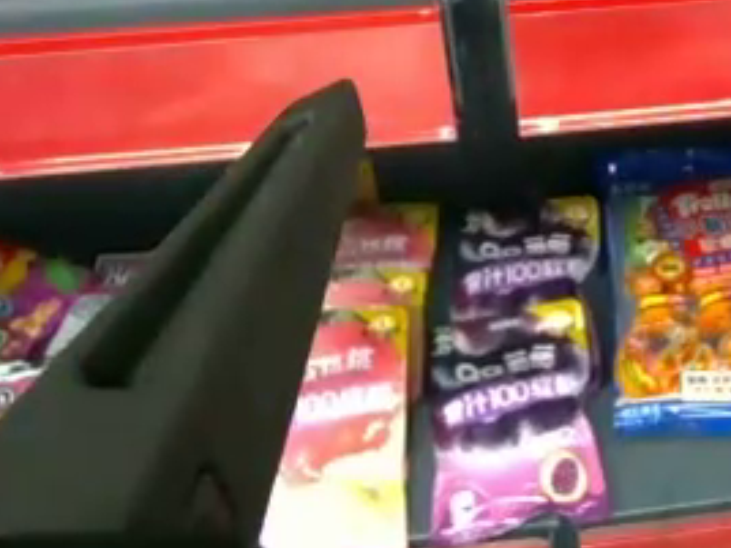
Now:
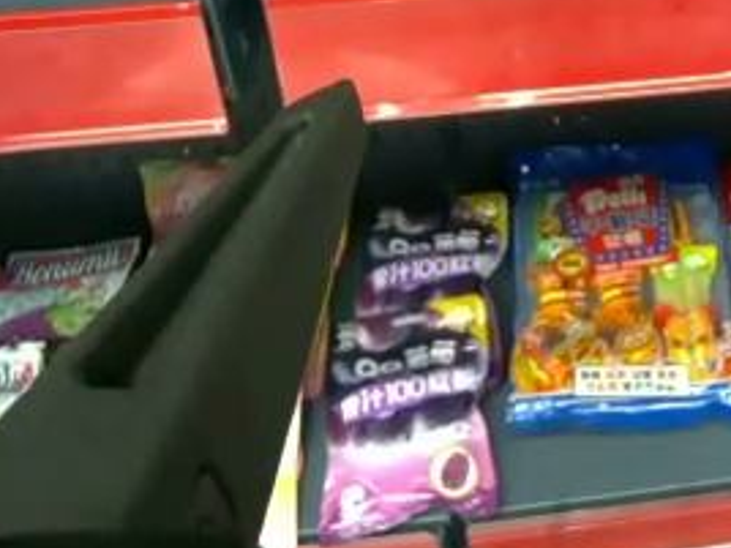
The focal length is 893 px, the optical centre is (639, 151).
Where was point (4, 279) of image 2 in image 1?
[93, 282]
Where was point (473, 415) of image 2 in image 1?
[579, 420]
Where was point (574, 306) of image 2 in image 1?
[675, 311]
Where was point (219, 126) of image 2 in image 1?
[447, 133]
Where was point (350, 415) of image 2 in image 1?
[454, 420]
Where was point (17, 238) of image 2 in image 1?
[104, 241]
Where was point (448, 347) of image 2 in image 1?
[547, 352]
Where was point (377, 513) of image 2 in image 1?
[488, 519]
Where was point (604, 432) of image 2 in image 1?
[712, 436]
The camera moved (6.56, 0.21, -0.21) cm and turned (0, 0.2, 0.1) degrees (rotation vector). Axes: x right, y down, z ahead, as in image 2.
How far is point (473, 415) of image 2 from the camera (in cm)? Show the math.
Same point in image 1: (579, 420)
Lens distortion: small
With the camera's turn undone = (579, 420) rotated by (0, -0.2, -0.1) degrees = (576, 420)
Shift in x = 576 - 473 = 103 px
Pixels from centre = 576 - 639 = -63 px
Depth = (focal length × move right - pixels from centre × move ahead) / shift = (893 × 6.56 - (-63) × (-0.21)) / 103 = (5858.08 - 13.23) / 103 = 5844.85 / 103 = 56.7 cm
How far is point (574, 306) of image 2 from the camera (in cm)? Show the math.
Same point in image 1: (675, 311)
Lens distortion: small
With the camera's turn undone = (675, 311) rotated by (0, -0.2, -0.1) degrees = (672, 311)
Shift in x = 672 - 574 = 98 px
Pixels from centre = 672 - 639 = 33 px
Depth = (focal length × move right - pixels from centre × move ahead) / shift = (893 × 6.56 - 33 × (-0.21)) / 98 = (5858.08 - (-6.93)) / 98 = 5865.01 / 98 = 59.8 cm
